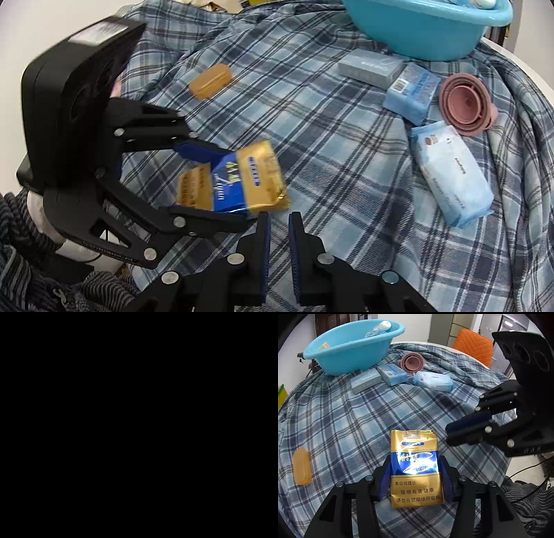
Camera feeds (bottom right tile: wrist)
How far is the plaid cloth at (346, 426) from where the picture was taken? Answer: 0.145 m.
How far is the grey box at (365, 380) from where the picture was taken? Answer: 0.178 m.
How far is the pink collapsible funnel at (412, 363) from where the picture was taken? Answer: 0.214 m.
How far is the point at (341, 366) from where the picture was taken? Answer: 0.170 m.
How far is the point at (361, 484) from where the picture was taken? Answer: 0.066 m.
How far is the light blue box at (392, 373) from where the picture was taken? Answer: 0.190 m.
